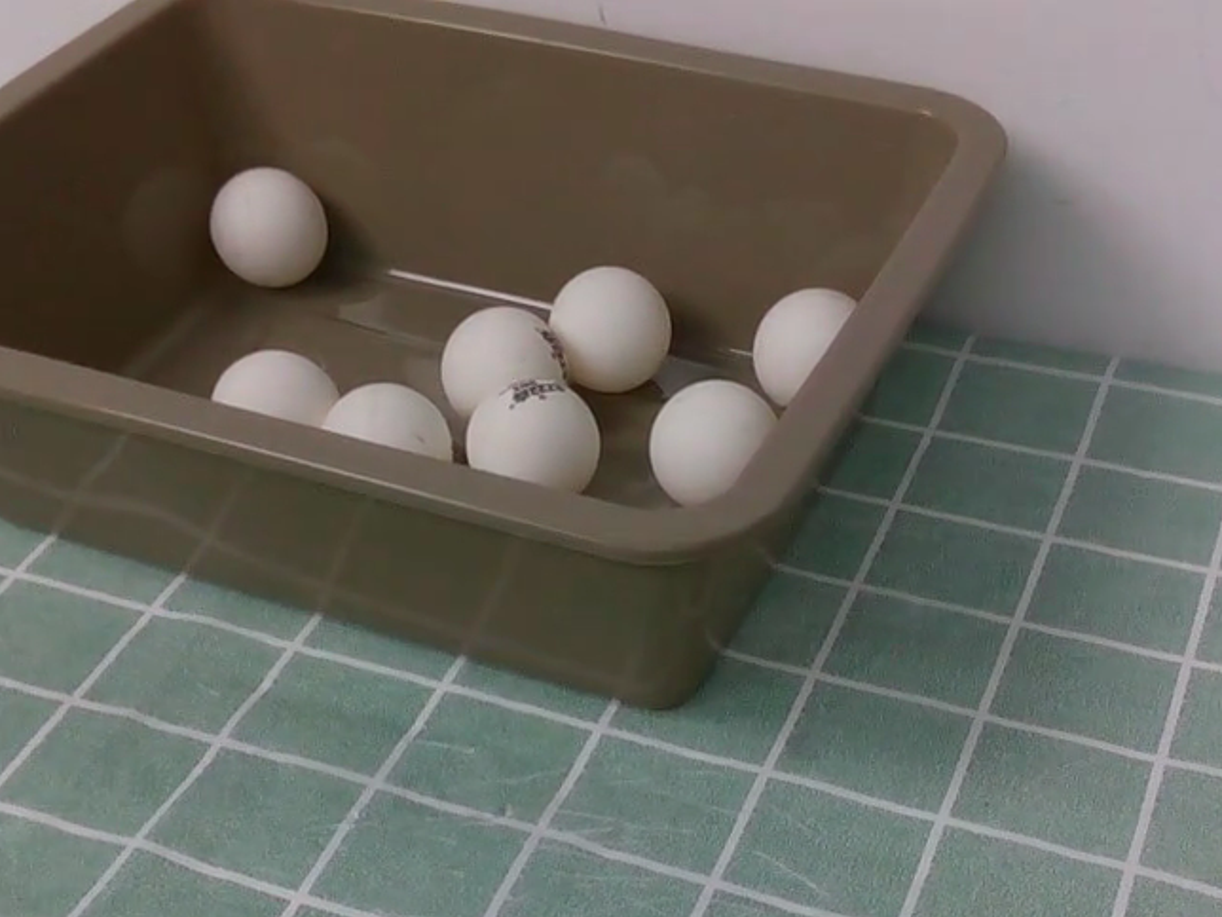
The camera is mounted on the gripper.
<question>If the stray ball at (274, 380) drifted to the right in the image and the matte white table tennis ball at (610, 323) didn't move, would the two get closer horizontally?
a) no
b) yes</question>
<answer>b)</answer>
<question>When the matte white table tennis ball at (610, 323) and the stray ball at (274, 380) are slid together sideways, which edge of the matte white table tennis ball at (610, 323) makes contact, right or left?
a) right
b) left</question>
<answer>b)</answer>
